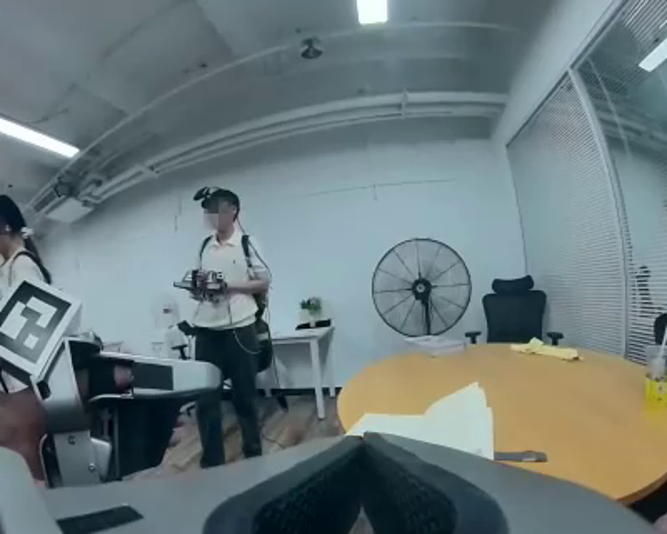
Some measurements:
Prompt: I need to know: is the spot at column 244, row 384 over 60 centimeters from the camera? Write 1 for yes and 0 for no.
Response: 1

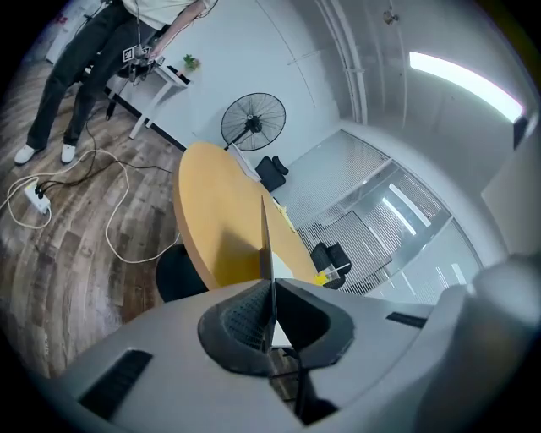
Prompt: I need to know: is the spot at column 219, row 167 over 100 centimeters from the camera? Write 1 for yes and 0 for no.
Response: 0

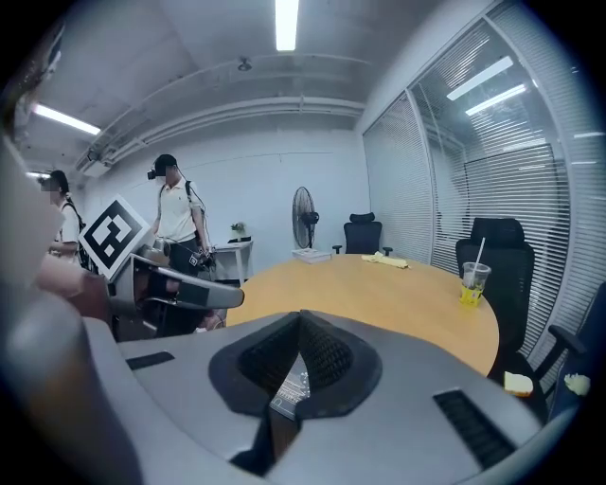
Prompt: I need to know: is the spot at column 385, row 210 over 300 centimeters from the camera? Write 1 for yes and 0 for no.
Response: 0

